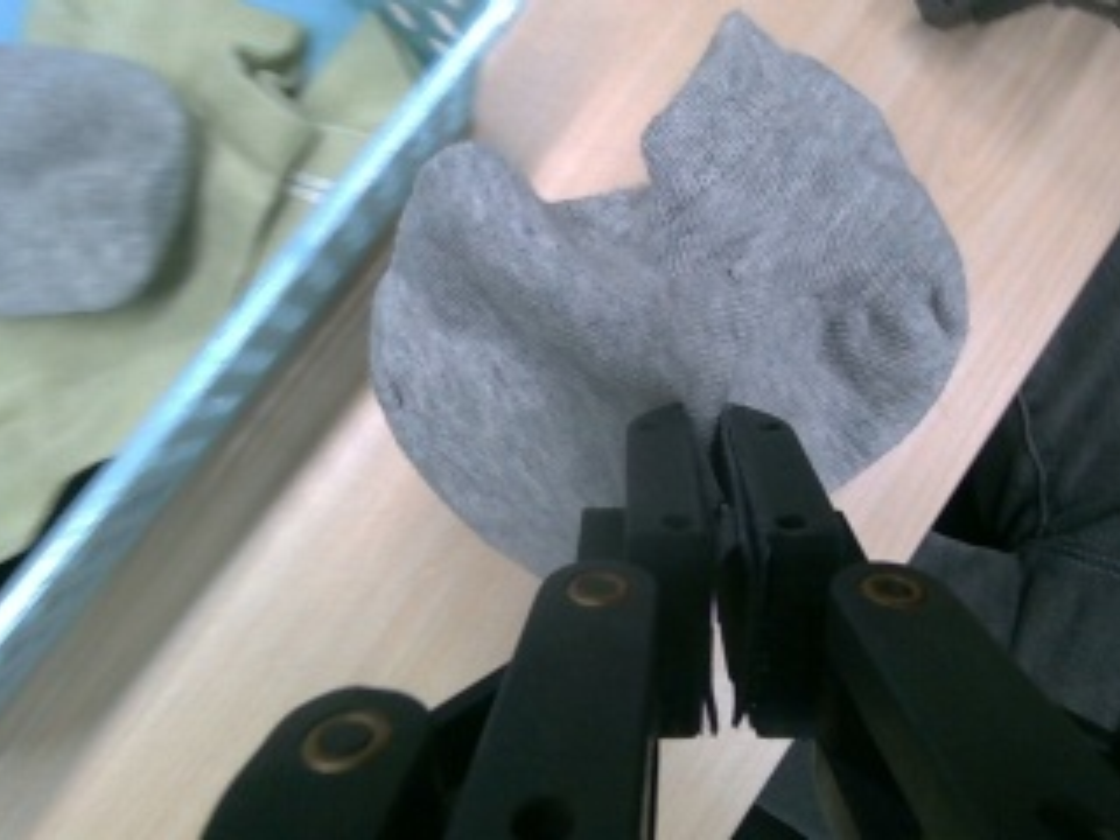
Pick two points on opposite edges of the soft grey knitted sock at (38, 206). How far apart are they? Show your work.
Actual size ~ 7.4 cm
Endpoints: (38, 50), (38, 313)
Size in the image = 313 - 50 = 263 px
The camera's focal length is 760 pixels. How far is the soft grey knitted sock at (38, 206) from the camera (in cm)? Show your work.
Depth = focal length * actual size / size in the image = 760 * 7.4 / 263 = 21.4 cm
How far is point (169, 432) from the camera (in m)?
0.156
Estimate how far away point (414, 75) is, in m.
0.227
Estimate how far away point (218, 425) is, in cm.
21.7
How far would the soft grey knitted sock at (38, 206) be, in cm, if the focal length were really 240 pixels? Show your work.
Depth = focal length * actual size / size in the image = 240 * 7.4 / 263 = 6.8 cm
